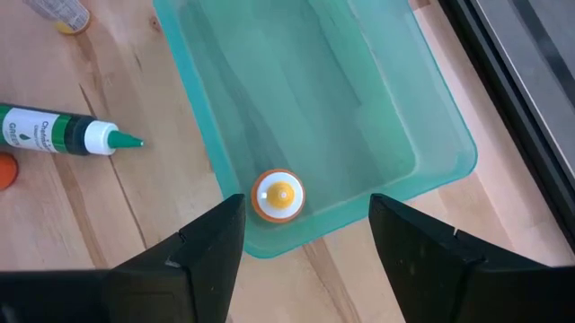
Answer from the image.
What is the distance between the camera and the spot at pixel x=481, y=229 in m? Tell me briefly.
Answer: Estimated at 0.274 m.
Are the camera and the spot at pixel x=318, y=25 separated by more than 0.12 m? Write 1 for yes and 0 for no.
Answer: 1
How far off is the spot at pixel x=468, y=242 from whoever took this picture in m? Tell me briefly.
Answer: Depth: 0.070 m.
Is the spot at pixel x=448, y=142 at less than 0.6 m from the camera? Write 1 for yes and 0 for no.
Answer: 1
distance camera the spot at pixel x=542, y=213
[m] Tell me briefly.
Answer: The spot at pixel x=542, y=213 sits about 0.280 m away.
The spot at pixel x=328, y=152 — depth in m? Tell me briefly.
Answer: It's about 0.272 m away.
